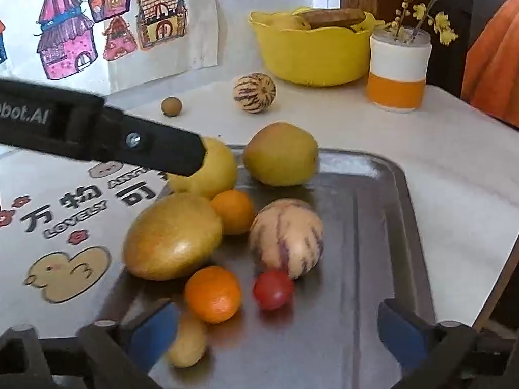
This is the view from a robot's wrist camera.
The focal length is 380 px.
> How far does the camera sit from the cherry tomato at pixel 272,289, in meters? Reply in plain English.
The cherry tomato at pixel 272,289 is at a depth of 0.219 meters.
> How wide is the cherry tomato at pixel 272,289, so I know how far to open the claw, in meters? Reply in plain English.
For the cherry tomato at pixel 272,289, the width is 0.025 meters.
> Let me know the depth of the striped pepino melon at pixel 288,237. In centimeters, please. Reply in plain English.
The striped pepino melon at pixel 288,237 is at a depth of 22.7 centimeters.
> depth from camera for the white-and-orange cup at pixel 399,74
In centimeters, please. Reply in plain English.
From where the picture was taken, the white-and-orange cup at pixel 399,74 is about 45.0 centimeters away.
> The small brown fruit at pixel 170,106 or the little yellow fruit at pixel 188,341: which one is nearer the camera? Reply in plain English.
Of the small brown fruit at pixel 170,106 and the little yellow fruit at pixel 188,341, nearest the camera position is the little yellow fruit.
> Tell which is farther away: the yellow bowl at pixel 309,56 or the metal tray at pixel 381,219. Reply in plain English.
Between the metal tray at pixel 381,219 and the yellow bowl at pixel 309,56, the one that lies farther from the camera is the yellow bowl.
